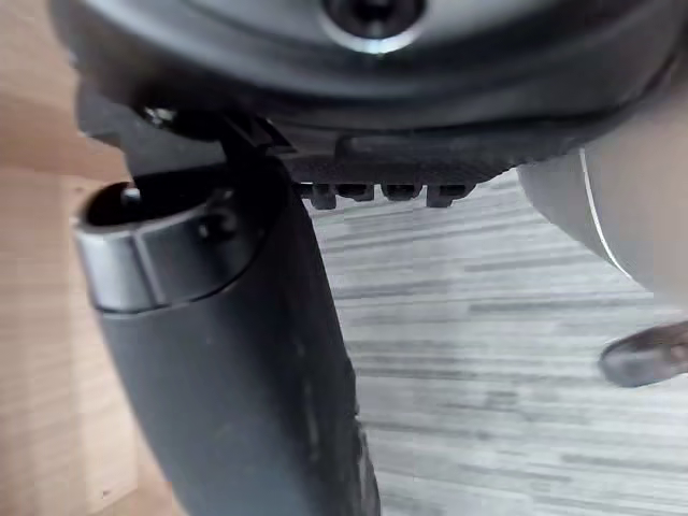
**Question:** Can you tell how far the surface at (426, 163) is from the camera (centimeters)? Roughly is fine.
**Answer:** 7 cm

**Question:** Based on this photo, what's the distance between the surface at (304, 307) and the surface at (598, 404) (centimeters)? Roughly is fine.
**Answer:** 62 cm

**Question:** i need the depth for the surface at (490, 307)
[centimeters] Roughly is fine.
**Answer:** 57 cm

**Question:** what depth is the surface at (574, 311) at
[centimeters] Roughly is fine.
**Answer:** 51 cm

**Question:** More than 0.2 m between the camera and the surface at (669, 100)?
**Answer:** no

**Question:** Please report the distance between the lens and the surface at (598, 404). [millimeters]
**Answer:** 502 mm

